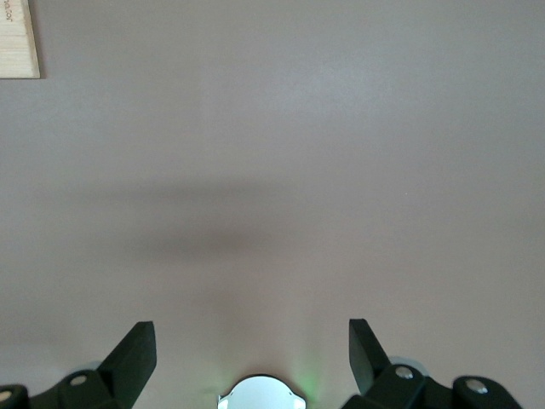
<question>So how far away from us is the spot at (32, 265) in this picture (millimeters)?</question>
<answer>Measured from the camera, the spot at (32, 265) is 654 mm away.</answer>
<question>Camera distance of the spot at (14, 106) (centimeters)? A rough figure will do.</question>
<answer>The depth of the spot at (14, 106) is 58 cm.</answer>
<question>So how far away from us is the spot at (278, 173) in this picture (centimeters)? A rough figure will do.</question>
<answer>The spot at (278, 173) sits 60 cm from the camera.</answer>
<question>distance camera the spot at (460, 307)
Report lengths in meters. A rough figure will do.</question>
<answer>In this image, the depth of the spot at (460, 307) is roughly 0.66 m.</answer>
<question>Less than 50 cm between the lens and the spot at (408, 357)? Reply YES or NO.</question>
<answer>NO.</answer>
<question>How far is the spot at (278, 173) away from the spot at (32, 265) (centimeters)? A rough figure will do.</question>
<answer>Going straight from the spot at (278, 173) to the spot at (32, 265) covers 53 cm.</answer>
